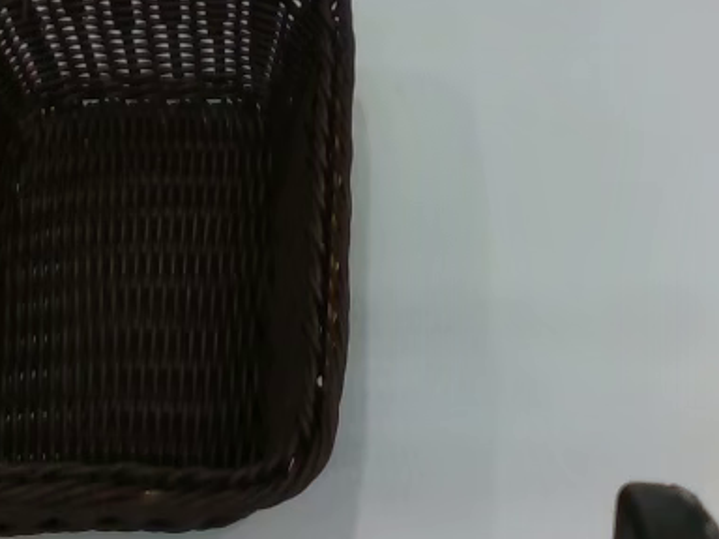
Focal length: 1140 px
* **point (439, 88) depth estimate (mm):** 642
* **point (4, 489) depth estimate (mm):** 406
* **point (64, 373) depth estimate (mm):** 530
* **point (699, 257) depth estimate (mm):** 577
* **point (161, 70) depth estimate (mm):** 626
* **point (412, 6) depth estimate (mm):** 680
